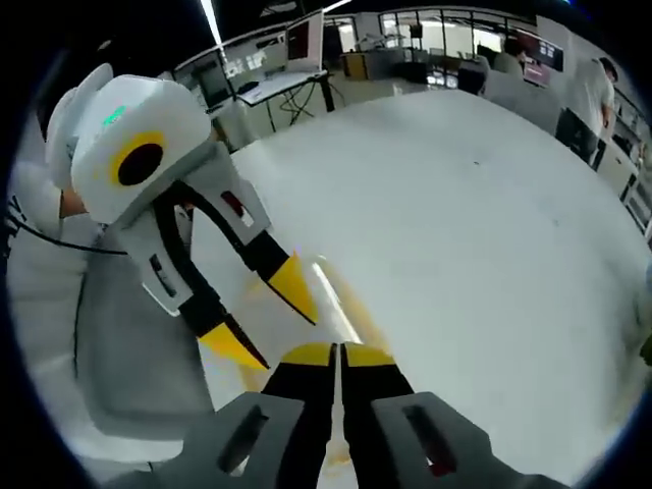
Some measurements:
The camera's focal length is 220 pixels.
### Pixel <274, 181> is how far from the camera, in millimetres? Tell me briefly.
Measured from the camera, pixel <274, 181> is 420 mm away.

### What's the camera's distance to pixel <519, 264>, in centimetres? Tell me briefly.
The camera sees pixel <519, 264> at a depth of 22 cm.

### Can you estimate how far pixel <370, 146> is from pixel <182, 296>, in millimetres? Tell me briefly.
Pixel <182, 296> and pixel <370, 146> sit about 456 mm from each other.

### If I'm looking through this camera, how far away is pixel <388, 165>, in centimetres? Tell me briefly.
The camera is separated from pixel <388, 165> by 38 cm.

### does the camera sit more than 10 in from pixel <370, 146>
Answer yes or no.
Yes.

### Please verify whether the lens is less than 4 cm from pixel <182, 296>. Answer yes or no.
No.

